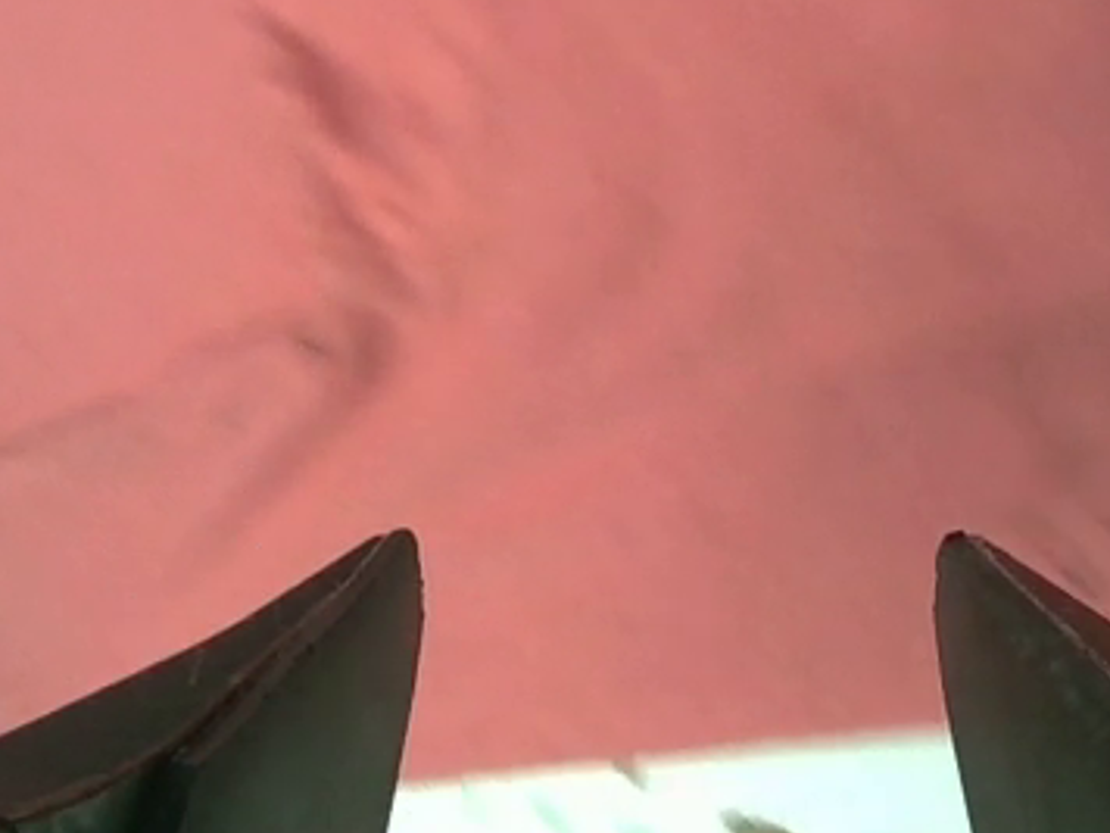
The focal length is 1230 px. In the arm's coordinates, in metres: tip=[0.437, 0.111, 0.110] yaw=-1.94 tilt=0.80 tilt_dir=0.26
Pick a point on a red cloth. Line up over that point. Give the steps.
Red cloth: pixel (693, 132)
Going straight down, the gripper lands at: (936, 405)
Error right in the picture ≈ -0.050 m
Error up in the picture ≈ 0.048 m
Picture right, in the arm's axes = (cos(yaw), sin(yaw)) = (cos(-1.94), sin(-1.94)) = (-0.361, -0.933)
Picture up, in the arm's axes = (-sin(yaw), cos(yaw)) = (0.933, -0.361)
Move = error right × picture right + error up × picture up = -0.050 × (-0.361, -0.933) + 0.048 × (0.933, -0.361) = (0.063, 0.029) m
Target = tip + move = (0.437, 0.111) + (0.063, 0.029) = (0.500, 0.140) m
Distance to move = √(0.063² + 0.029²) = 0.069 m
Lined up before the move (within 0.02 m)? 0.069 ≥ 0.02, so no
